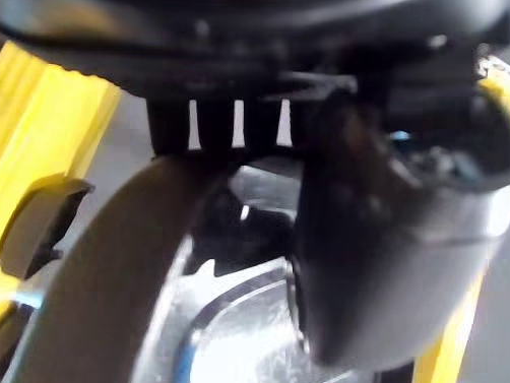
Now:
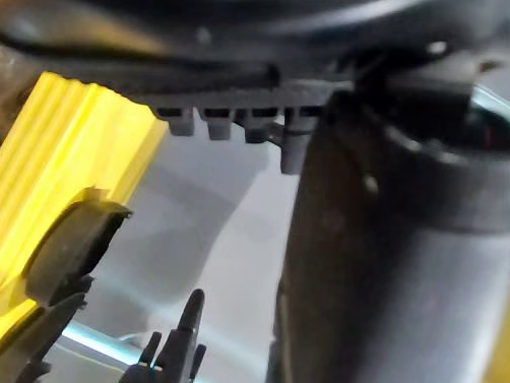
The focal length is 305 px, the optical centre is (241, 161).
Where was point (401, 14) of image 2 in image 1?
on the gripper
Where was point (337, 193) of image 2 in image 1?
on the gripper
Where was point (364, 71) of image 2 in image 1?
on the gripper
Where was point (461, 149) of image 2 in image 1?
on the gripper
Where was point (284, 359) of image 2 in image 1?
on the gripper
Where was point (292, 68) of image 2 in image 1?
on the gripper
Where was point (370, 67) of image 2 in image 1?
on the gripper
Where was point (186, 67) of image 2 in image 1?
on the gripper
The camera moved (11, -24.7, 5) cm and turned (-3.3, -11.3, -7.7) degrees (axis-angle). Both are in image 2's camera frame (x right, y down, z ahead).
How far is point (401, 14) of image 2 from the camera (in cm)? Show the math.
Same point in image 1: it moves with the camera, so can't triangulate
Estimated depth ≈ 4.6 cm
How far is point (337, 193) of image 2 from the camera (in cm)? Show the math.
Same point in image 1: it moves with the camera, so can't triangulate
Estimated depth ≈ 5.3 cm
